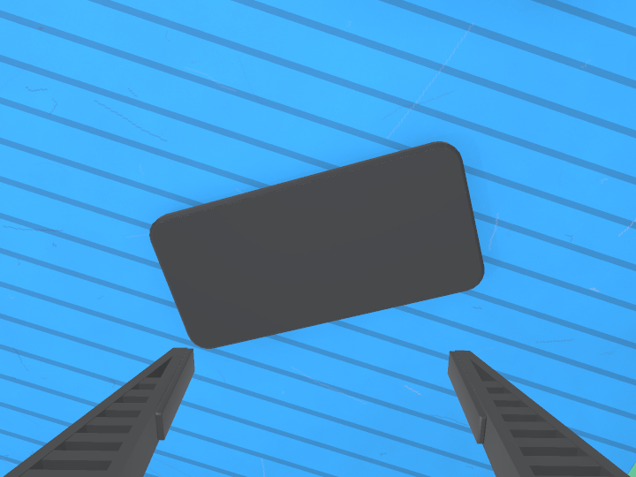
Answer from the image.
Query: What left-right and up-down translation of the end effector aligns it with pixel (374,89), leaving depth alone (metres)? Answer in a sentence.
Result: Go 0.023 m to the right and 0.070 m up.
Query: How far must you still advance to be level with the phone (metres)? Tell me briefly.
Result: About 0.111 m along the axis.
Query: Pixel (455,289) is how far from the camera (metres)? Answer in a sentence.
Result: I'd estimate 0.256 m.
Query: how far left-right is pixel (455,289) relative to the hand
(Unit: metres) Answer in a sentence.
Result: It's 0.064 m to the right.
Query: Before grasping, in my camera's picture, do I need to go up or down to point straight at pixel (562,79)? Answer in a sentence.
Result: Go up to aim at pixel (562,79).
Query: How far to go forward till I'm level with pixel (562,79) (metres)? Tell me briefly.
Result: Around 0.112 m to go.
